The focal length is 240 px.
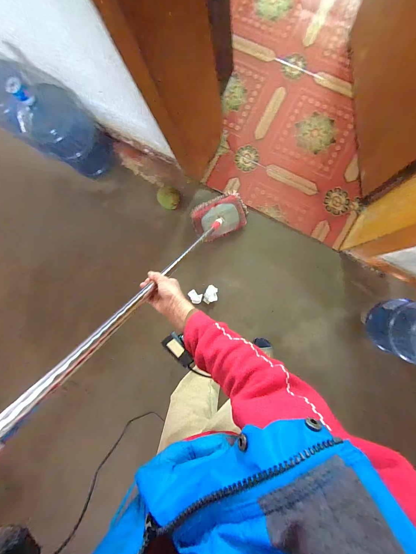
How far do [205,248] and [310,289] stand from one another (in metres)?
0.61

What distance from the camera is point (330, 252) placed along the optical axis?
4.079 feet

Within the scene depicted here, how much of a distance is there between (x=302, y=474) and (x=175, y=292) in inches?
15.20

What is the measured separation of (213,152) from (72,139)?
696 mm

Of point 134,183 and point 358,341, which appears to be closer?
point 358,341

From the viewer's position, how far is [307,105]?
1290 millimetres

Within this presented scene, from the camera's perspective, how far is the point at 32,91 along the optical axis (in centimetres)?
101.5

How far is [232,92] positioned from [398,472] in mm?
1647

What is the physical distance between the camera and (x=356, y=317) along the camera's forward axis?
1.24m

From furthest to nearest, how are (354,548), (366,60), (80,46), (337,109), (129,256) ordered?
(129,256), (337,109), (366,60), (80,46), (354,548)

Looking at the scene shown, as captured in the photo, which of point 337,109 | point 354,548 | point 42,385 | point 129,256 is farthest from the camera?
point 129,256

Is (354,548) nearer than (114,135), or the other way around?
(354,548)

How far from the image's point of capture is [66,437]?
128.2cm

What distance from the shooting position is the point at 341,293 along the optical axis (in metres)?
1.25

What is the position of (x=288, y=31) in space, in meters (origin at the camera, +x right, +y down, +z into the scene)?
(0.430, -1.296, 1.346)

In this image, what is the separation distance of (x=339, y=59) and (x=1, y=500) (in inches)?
110.69

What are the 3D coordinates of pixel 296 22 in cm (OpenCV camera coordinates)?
(46.9, -134.1, 134.1)

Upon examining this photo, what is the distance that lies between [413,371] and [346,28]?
5.957ft

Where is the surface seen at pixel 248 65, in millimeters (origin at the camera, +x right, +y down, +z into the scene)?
(220, -1134, 1361)

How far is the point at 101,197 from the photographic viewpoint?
1.50 metres

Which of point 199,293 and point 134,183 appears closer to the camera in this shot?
point 199,293

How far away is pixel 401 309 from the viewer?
1.01m

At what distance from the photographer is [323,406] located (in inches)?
12.86
